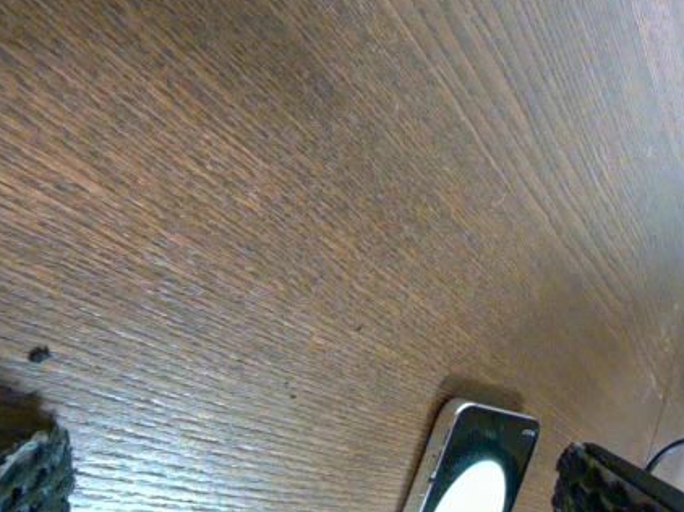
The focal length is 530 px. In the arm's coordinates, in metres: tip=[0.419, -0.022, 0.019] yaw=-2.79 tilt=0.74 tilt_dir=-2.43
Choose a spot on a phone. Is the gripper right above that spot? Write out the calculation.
Phone: pixel (482, 439)
Going straight down, the gripper lands at: (218, 400)
Error right in the image: about 0.105 m
Error up in the image: about -0.045 m
Image right, in the arm's axes = (cos(yaw), sin(yaw)) = (cos(-2.79), sin(-2.79)) = (-0.939, -0.344)
Image up, in the arm's axes = (-sin(yaw), cos(yaw)) = (0.344, -0.939)
Move = error right * image right + error up * image up = 0.105 * (-0.939, -0.344) + (-0.045) * (0.344, -0.939) = (-0.114, 0.006) m
New position = tip + move = (0.419, -0.022) + (-0.114, 0.006) = (0.305, -0.016) m
Distance to move = sqrt((-0.114)^2 + 0.006^2) = 0.114 m
Lined up (within 0.02 m)? 0.114 >= 0.02, so no
